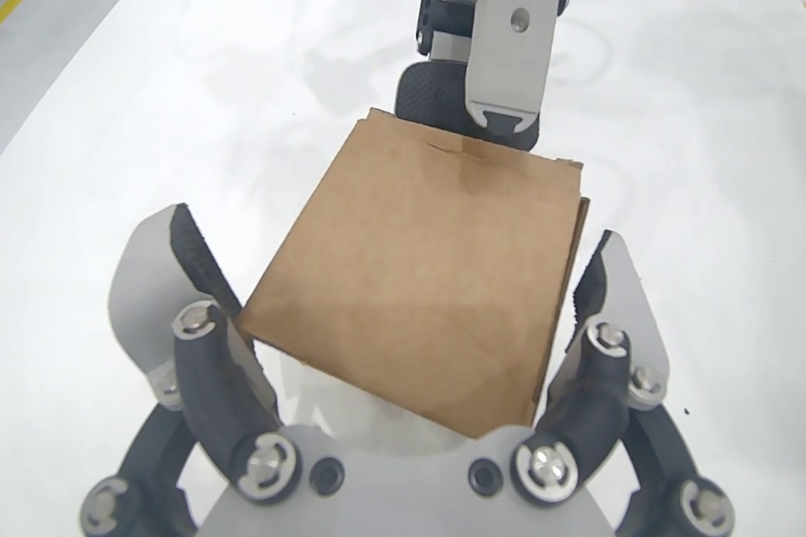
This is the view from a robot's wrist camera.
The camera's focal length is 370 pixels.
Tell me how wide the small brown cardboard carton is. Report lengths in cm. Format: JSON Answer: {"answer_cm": 8.2}
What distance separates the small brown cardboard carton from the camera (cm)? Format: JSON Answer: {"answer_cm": 10.5}
